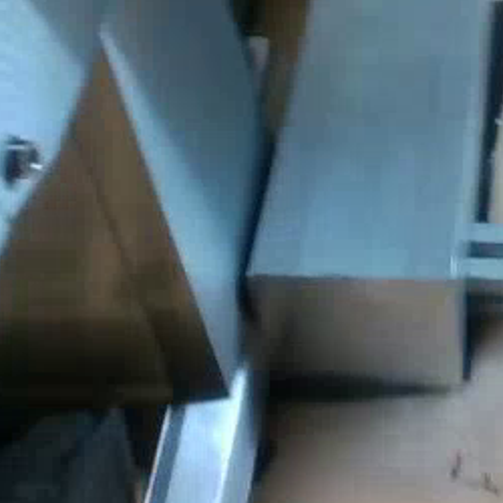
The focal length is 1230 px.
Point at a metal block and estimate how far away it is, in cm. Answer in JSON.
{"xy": [367, 208], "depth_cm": 47.1}
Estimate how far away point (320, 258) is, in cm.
45.5
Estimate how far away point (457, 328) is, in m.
0.48
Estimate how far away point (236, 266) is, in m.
0.45
